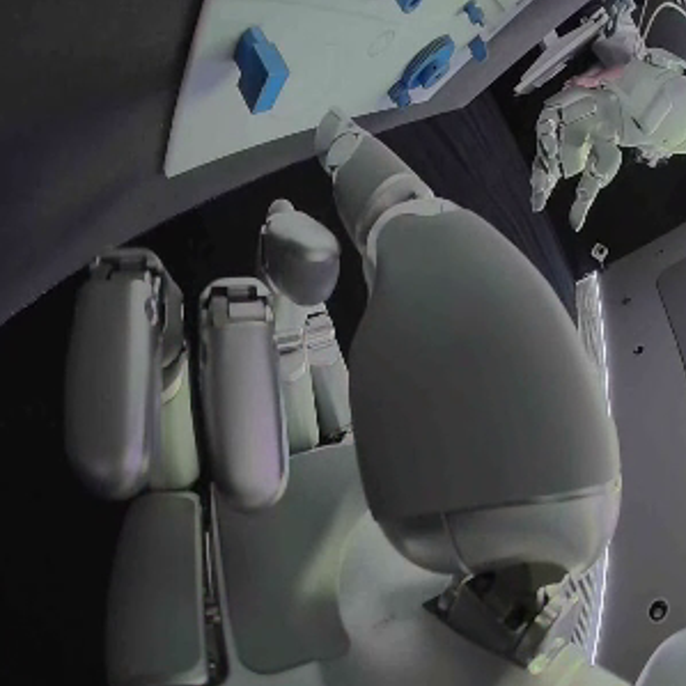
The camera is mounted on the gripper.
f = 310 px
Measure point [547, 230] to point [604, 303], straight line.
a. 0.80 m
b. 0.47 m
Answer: a.
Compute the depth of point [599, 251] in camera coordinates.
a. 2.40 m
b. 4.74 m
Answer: a.
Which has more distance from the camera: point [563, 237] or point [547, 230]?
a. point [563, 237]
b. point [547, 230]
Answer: a.
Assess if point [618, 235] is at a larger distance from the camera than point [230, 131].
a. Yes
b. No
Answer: a.
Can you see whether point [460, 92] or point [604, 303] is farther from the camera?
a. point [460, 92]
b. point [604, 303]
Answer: b.
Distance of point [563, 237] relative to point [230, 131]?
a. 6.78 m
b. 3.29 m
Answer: b.
